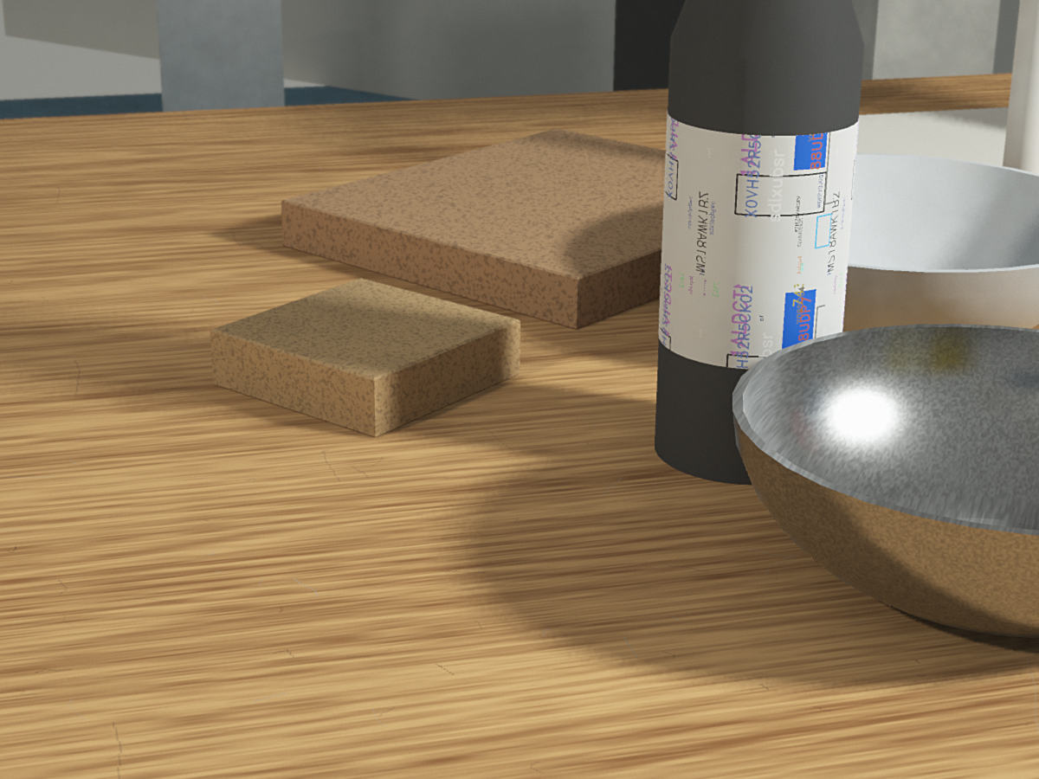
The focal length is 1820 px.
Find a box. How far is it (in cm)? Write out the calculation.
Pixel: (365, 355)
Endpoints: (232, 322), (485, 388)
Apparent size = √((485 - 232)² + (388 - 322)²) = 261 px
Physical size ≈ 9.6 cm
Depth = focal length · physical size / apparent size = 1820 · 9.6 / 261 = 66.9 cm
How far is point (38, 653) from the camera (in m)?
0.484
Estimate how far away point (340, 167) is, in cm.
97.2
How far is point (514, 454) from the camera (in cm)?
61.2
